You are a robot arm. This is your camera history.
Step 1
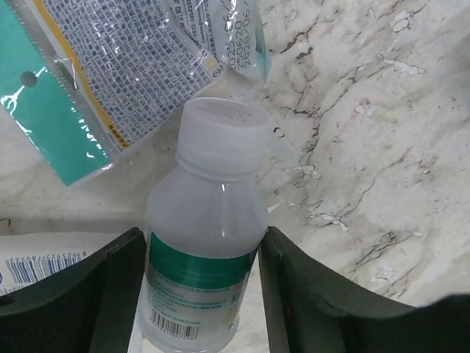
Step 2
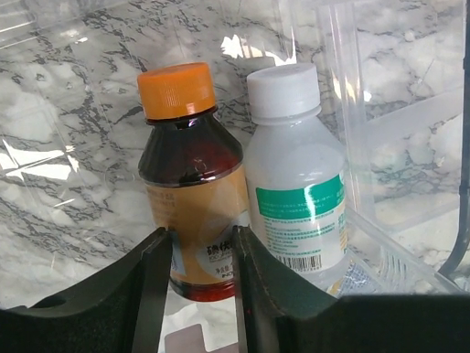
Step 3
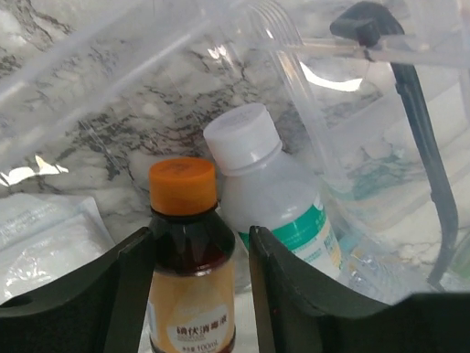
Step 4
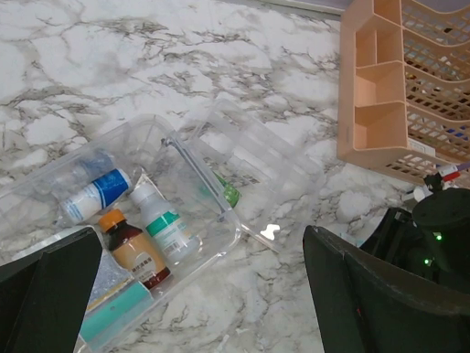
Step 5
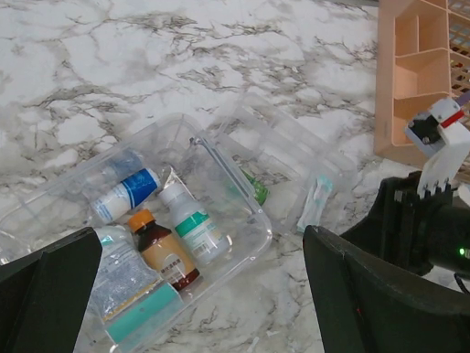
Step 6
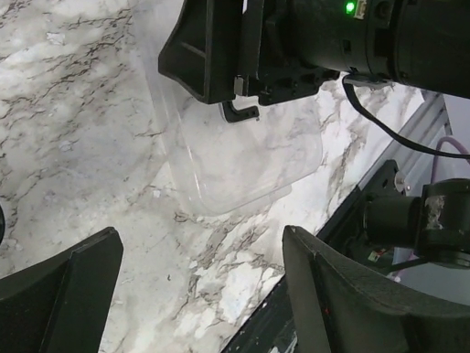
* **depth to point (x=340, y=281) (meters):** 0.088
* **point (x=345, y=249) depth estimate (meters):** 0.429
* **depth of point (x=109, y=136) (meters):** 0.247
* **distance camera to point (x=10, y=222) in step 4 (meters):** 0.391
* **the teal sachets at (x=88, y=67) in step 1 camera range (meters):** 0.113
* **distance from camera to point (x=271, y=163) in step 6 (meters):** 0.355
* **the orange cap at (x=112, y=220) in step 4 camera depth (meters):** 0.402
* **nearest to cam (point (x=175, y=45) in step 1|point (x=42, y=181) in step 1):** point (x=175, y=45) in step 1
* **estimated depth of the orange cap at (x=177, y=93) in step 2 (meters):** 0.127
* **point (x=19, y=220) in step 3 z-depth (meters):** 0.164
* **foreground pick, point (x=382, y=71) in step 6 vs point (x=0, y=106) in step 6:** point (x=382, y=71) in step 6
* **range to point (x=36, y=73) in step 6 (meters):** 0.217
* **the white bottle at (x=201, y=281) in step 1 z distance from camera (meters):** 0.123
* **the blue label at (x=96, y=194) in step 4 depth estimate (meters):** 0.406
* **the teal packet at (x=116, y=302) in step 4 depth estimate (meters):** 0.364
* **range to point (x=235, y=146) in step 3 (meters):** 0.145
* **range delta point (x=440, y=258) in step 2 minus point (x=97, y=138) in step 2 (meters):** 0.090
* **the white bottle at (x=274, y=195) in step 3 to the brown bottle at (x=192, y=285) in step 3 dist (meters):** 0.050
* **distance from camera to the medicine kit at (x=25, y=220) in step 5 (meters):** 0.394
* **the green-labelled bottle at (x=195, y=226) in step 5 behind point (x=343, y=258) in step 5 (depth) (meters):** 0.302
